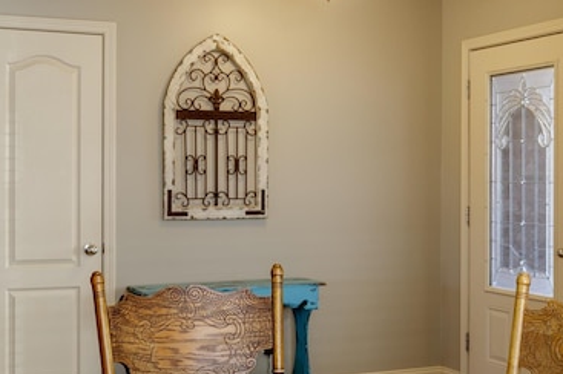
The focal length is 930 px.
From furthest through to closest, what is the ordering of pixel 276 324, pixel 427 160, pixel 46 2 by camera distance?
pixel 427 160
pixel 46 2
pixel 276 324

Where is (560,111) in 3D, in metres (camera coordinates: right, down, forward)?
(1.42, -0.38, 4.74)

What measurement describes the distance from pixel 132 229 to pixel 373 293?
1.52m

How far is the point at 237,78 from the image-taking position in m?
5.16

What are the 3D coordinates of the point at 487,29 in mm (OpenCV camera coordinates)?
(1154, -881, 5271)

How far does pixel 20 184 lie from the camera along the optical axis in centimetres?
475

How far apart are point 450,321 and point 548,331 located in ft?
11.7

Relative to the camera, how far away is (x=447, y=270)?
18.4 feet

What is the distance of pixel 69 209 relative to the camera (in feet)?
15.9

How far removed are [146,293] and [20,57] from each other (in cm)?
136

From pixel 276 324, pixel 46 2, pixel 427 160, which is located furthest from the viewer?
pixel 427 160

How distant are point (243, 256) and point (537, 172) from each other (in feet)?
5.45

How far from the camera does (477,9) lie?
17.6 ft

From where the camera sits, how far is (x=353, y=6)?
18.0ft

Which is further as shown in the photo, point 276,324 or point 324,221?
point 324,221

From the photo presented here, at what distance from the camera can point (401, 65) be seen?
221 inches

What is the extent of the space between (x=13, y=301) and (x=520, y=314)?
3.24m

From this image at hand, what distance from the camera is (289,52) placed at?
5.32 meters

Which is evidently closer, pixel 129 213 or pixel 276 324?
pixel 276 324

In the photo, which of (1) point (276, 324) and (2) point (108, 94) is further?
(2) point (108, 94)

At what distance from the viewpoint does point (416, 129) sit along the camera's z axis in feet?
18.5

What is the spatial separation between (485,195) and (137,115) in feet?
6.55

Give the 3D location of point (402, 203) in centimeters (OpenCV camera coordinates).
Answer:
(73, 10, 560)
